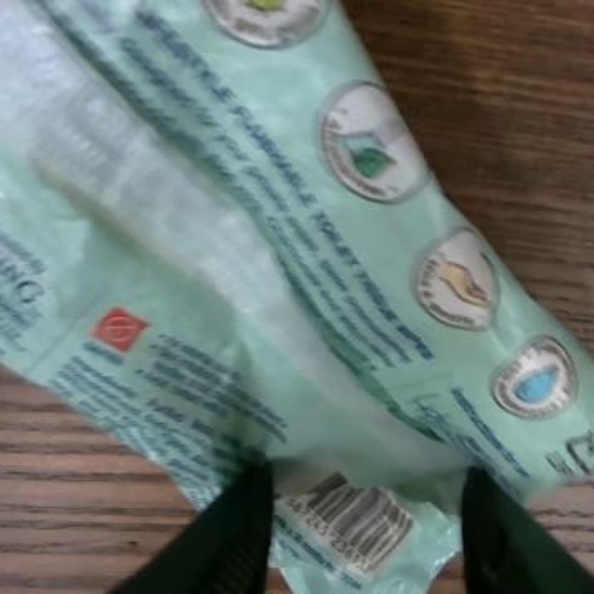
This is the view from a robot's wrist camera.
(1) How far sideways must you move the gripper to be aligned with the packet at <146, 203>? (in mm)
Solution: 31 left
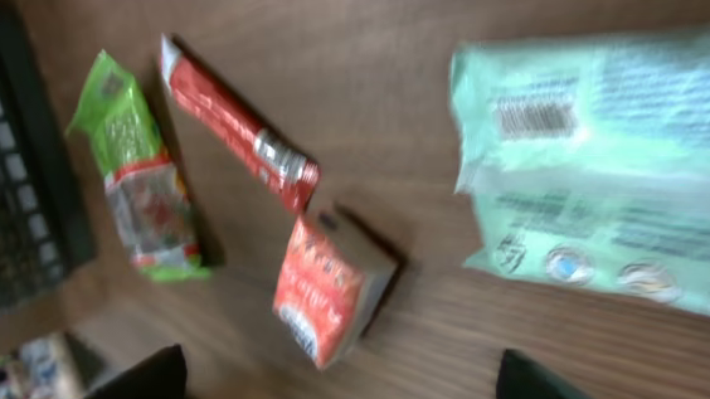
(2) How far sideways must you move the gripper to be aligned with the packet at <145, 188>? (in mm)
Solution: 152 left
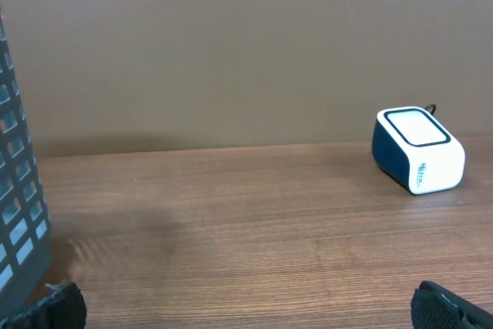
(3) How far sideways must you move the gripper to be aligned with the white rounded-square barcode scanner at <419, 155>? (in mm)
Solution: 223 right
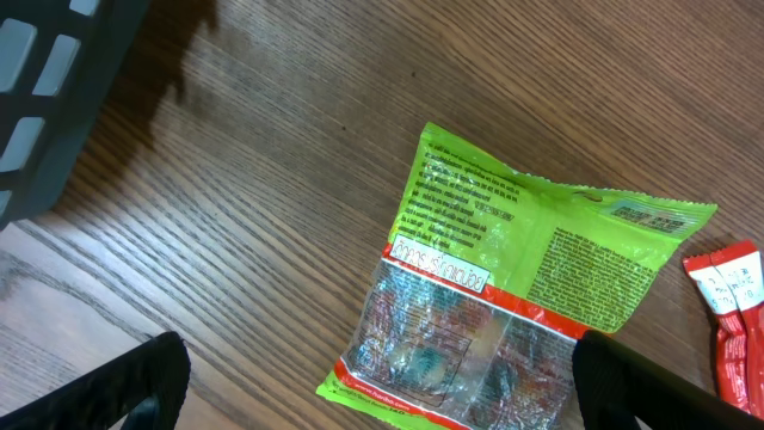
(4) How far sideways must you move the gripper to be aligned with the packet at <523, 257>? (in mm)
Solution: 68 right
